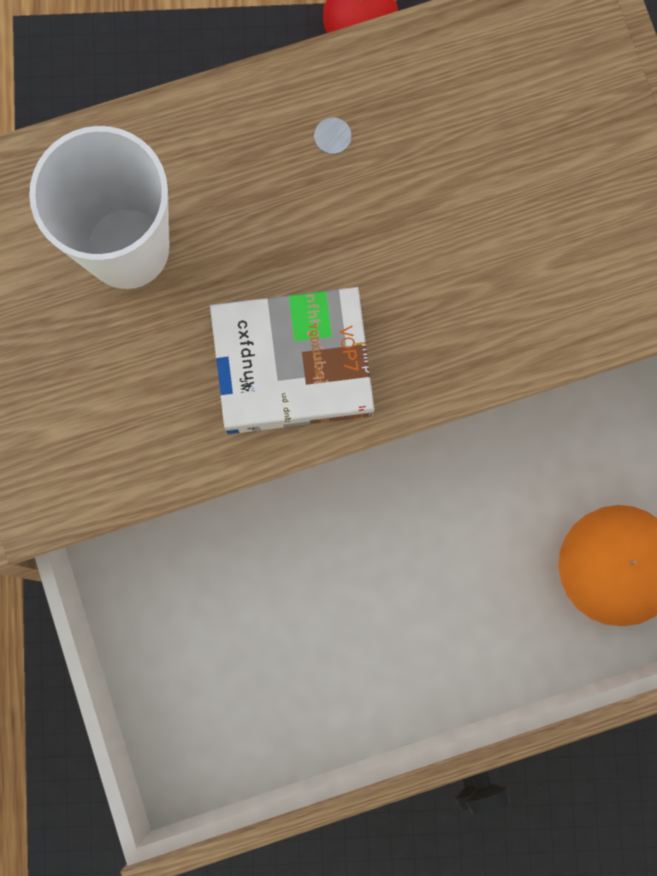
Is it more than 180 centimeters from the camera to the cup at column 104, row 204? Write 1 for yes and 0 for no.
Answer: 0
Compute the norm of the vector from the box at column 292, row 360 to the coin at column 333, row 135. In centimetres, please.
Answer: Roughly 14.8 centimeters in a straight line.
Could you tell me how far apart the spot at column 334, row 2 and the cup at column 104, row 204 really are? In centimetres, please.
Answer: Somewhere around 66.5 centimeters.
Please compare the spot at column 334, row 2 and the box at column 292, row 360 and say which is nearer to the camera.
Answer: The box at column 292, row 360 is in front.
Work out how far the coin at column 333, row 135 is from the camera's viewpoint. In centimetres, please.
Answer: I'd say 88.2 centimeters.
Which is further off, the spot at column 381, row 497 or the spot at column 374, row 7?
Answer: The spot at column 374, row 7, it's more distant.
